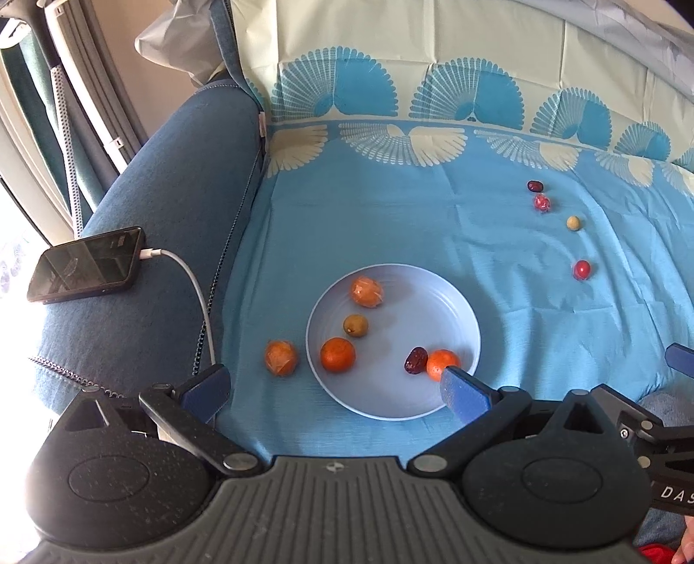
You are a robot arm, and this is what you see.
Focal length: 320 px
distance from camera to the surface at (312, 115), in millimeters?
601mm
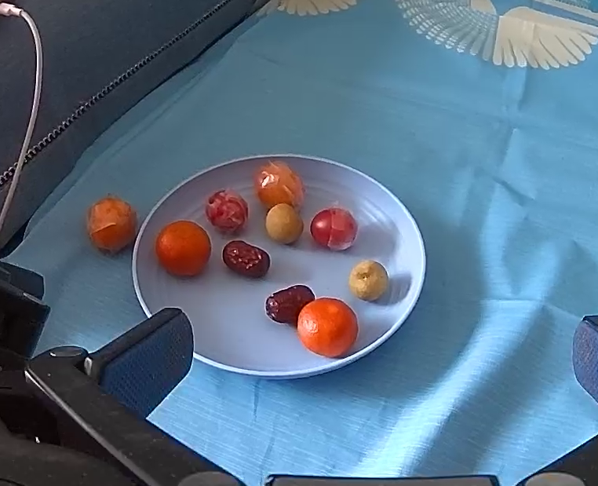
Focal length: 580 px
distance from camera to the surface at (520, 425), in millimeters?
322mm
